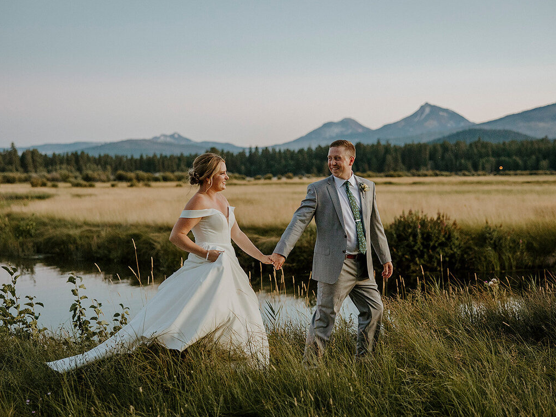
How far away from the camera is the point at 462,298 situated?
20.1 feet

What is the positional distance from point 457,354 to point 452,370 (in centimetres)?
40

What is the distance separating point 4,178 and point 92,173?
9487 millimetres

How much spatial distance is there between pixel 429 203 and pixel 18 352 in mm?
18717

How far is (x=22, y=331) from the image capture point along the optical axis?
5476 mm

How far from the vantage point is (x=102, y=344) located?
13.4 ft

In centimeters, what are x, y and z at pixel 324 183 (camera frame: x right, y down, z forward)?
(42, -23, 454)

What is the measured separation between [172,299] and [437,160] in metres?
78.2

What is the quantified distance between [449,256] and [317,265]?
895 cm

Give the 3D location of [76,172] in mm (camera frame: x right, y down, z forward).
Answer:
(-27269, -4824, 66547)

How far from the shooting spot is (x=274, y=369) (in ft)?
12.0

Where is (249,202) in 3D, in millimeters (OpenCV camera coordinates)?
(-1448, -309, 25310)

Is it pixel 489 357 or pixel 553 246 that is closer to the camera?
pixel 489 357

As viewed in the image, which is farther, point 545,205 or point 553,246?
point 545,205

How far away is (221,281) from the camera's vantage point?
404 cm

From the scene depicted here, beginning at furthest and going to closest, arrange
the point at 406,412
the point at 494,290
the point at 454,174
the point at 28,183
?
1. the point at 454,174
2. the point at 28,183
3. the point at 494,290
4. the point at 406,412

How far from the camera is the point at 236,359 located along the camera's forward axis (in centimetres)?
393

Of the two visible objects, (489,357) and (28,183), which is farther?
(28,183)

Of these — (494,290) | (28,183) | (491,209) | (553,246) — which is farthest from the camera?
(28,183)

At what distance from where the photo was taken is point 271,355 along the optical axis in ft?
13.7

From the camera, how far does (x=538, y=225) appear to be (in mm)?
14022

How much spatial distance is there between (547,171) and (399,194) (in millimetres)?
35125

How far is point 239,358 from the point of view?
12.9 feet
